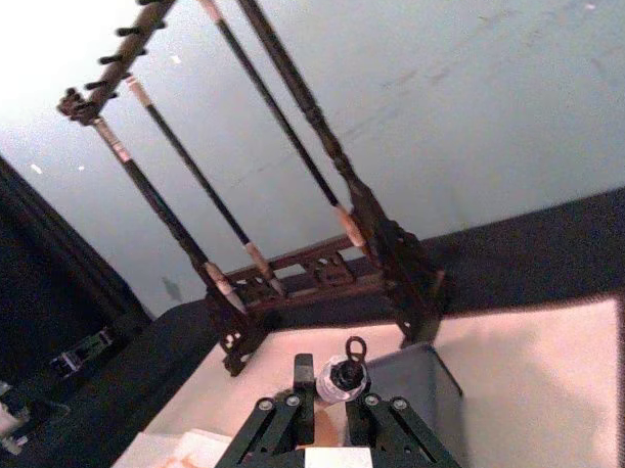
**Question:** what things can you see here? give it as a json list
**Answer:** ["brush stand", "hanging brushes", "dark box", "small object with a black loop on top", "gripper", "pale mat", "dark cloth", "wall"]

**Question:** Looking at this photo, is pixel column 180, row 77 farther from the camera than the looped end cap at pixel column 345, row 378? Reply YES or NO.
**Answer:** YES

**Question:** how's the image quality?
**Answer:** it's grainy and a bit soft, with a bright washed-out patch at the upper left.

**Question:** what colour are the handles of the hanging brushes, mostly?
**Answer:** mostly black or very dark

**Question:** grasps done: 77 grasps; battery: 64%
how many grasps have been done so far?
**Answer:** 77 grasps have been done so far.

